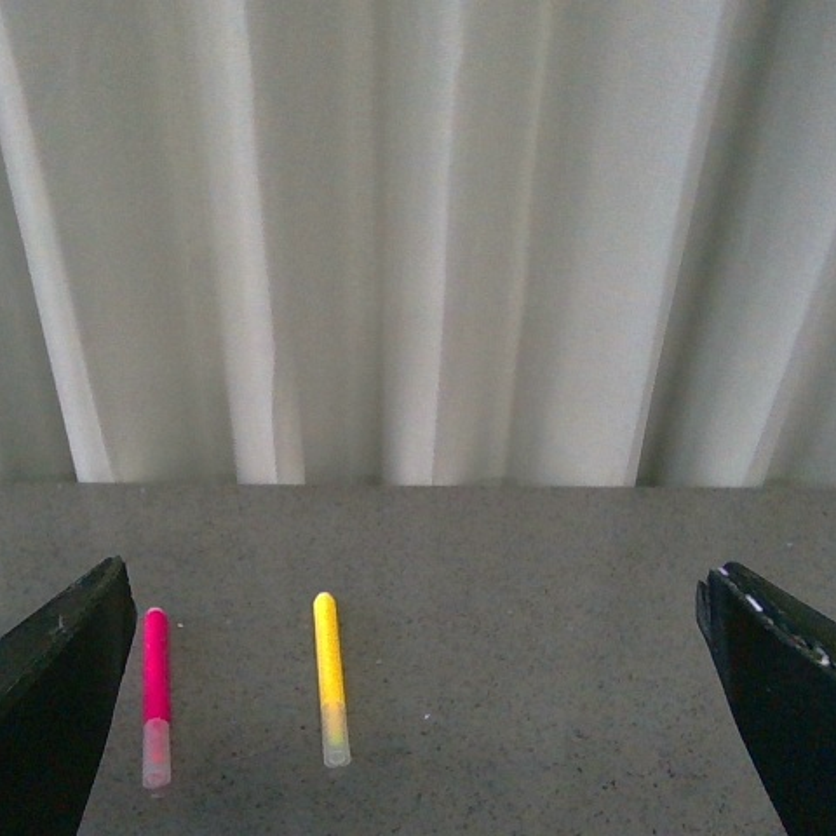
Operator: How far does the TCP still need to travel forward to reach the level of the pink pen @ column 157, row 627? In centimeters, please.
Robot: 27.3 centimeters.
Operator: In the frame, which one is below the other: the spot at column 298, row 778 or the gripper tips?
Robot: The spot at column 298, row 778 appears below the gripper tips in the frame.
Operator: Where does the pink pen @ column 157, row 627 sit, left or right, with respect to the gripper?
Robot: That's left.
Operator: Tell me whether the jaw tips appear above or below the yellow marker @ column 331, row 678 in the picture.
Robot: In the picture, the jaw tips are above the yellow marker @ column 331, row 678.
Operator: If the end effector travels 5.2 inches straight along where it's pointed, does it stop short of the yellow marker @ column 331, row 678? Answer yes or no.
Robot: Yes
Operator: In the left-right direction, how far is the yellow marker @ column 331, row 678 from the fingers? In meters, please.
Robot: 0.020 meters to the left.
